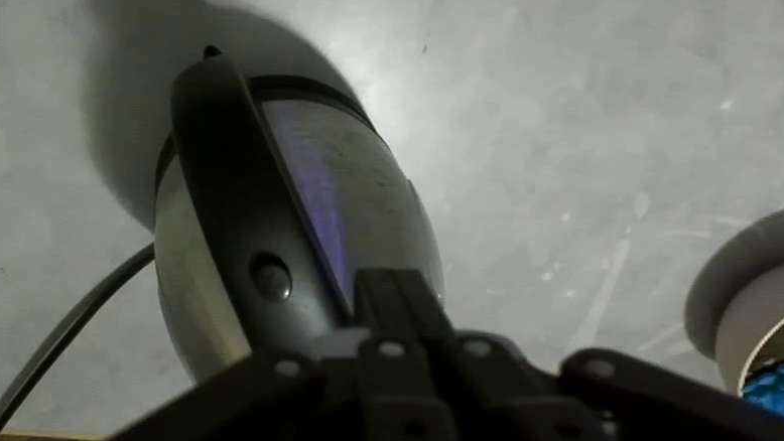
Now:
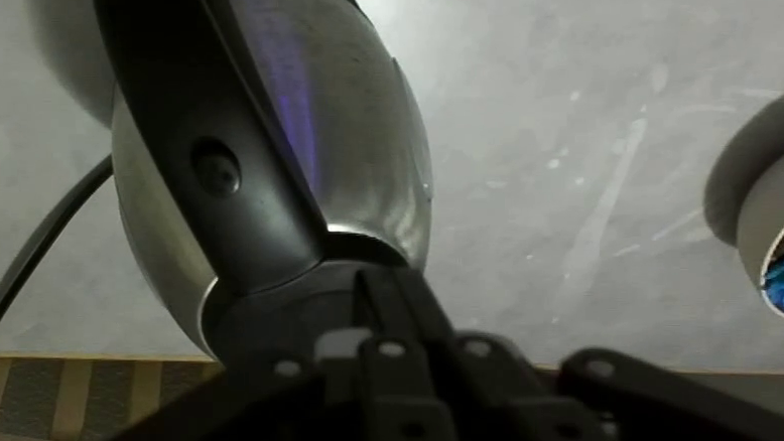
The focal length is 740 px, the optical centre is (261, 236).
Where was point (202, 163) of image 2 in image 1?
[260, 273]
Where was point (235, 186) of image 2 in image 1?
[286, 293]
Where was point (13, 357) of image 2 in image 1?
[30, 436]
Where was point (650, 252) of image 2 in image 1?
hidden
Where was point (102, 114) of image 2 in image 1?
[142, 215]
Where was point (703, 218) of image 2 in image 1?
[684, 333]
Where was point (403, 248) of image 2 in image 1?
hidden
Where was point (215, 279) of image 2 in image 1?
hidden
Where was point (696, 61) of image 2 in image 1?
[675, 191]
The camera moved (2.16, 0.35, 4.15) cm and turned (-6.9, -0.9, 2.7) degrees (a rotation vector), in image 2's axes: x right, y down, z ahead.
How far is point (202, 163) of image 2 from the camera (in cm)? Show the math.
In image 1: (260, 273)
Lens distortion: small
Corrected for the turn = (260, 273) rotated by (6.9, 0.9, -2.7) degrees = (271, 184)
Parallax in x = 271 - 202 = 69 px
Pixels from centre = 271 - 261 = 10 px
Depth = (focal length · move right - pixels from centre · move ahead) / parallax = (740 · 2.16 - 10 · 4.15) / 69 = (1598.4 - 41.5) / 69 = 1556.9 / 69 = 22.6 cm
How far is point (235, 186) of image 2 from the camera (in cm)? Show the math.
In image 1: (286, 293)
Lens distortion: small
Corrected for the turn = (286, 293) rotated by (6.9, 0.9, -2.7) degrees = (298, 202)
Parallax in x = 298 - 235 = 63 px
Pixels from centre = 298 - 261 = 37 px
Depth = (focal length · move right - pixels from centre · move ahead) / parallax = (740 · 2.16 - 37 · 4.15) / 63 = (1598.4 - 153.55) / 63 = 1444.85 / 63 = 22.9 cm
